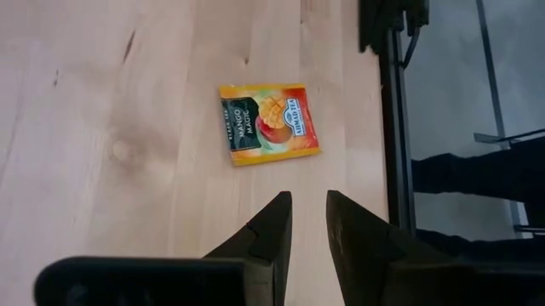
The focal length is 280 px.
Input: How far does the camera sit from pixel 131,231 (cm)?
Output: 17.5 cm
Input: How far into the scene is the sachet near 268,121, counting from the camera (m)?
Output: 0.223 m
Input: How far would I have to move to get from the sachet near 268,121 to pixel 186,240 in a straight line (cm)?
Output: 10.7 cm
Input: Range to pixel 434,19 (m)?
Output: 1.738 m
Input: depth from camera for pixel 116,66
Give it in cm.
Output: 19.3 cm
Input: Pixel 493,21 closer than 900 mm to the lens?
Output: no
